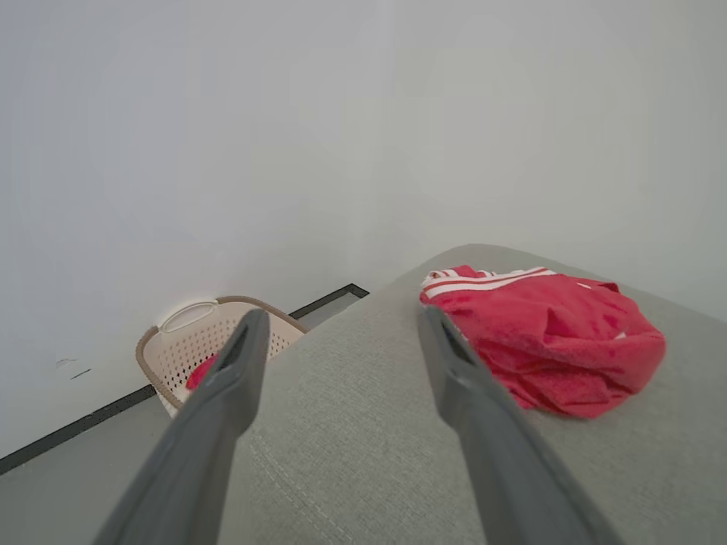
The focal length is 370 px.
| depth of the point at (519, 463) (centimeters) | 6.4 |
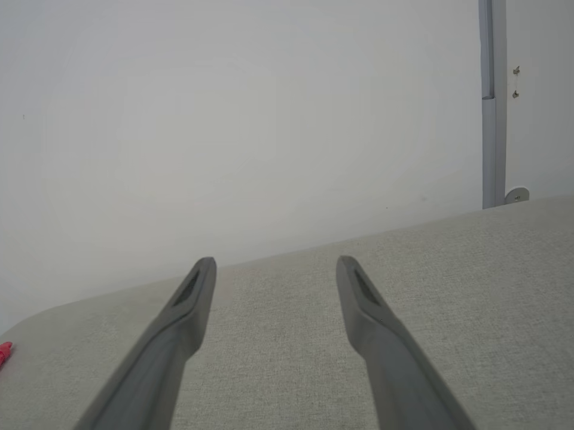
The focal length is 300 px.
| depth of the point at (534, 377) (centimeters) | 20.7 |
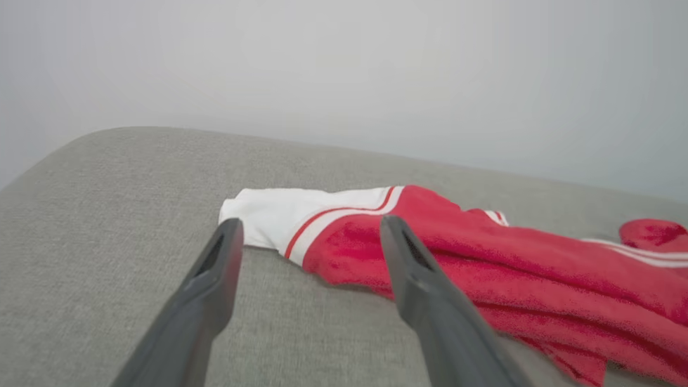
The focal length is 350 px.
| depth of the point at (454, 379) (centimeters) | 6.7 |
